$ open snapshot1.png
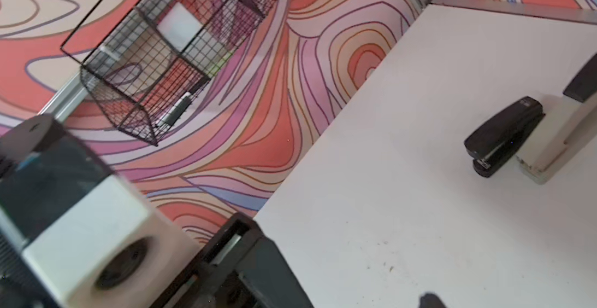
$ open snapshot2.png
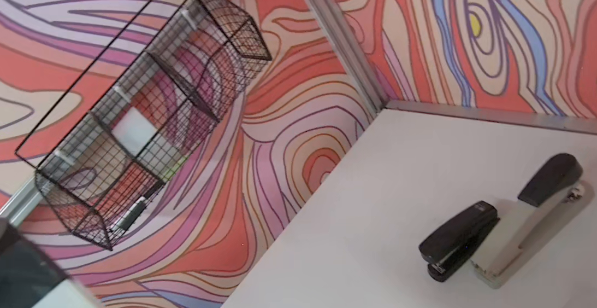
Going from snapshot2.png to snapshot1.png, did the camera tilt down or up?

down

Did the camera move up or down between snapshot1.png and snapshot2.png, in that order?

up

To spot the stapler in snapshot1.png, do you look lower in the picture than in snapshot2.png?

no

